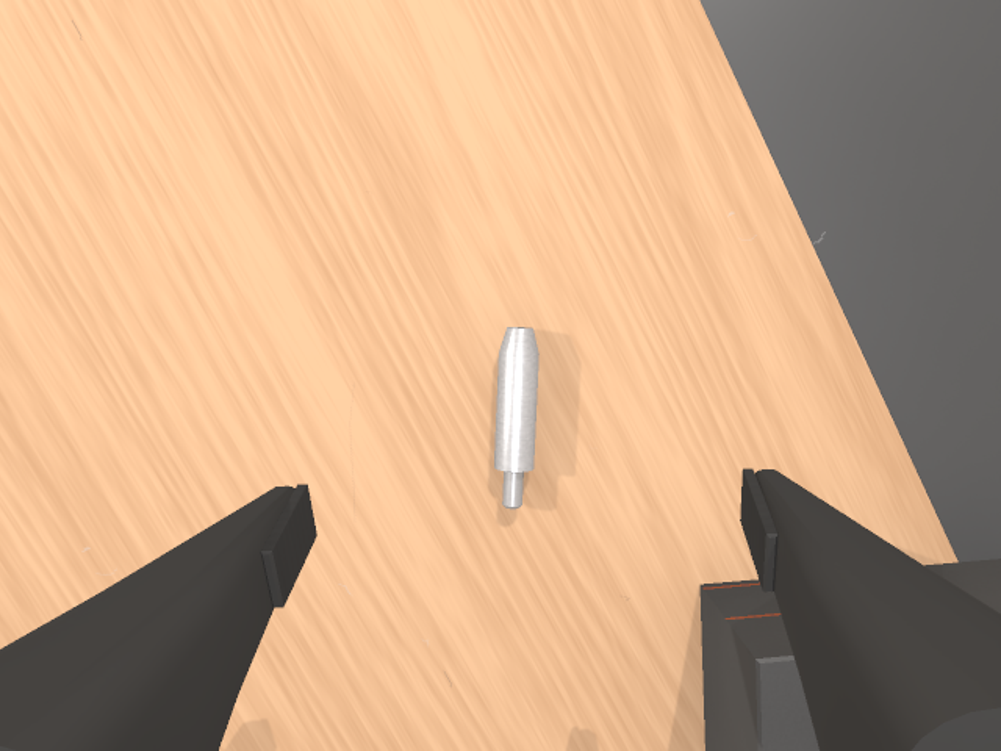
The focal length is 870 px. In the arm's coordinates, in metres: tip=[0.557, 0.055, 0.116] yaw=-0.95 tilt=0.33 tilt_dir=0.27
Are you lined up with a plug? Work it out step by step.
Plug: pixel (516, 410)
Going straight down, the gripper lands at: (510, 432)
Offset right in the picture ≈ 0.002 m
Offset up in the picture ≈ 0.006 m
Picture right, in the arm's axes = (cos(yaw), sin(yaw)) = (cos(-0.95), sin(-0.95)) = (0.582, -0.813)
Picture up, in the arm's axes = (-sin(yaw), cos(yaw)) = (0.813, 0.582)
Move = offset right × picture right + offset up × picture up = 0.002 × (0.582, -0.813) + 0.006 × (0.813, 0.582) = (0.006, 0.002) m
New position = tip + move = (0.557, 0.055) + (0.006, 0.002) = (0.563, 0.057) m
Length of the move = √(0.006² + 0.002²) = 0.006 m
Lined up (within 0.02 m)? 0.006 < 0.02, so yes
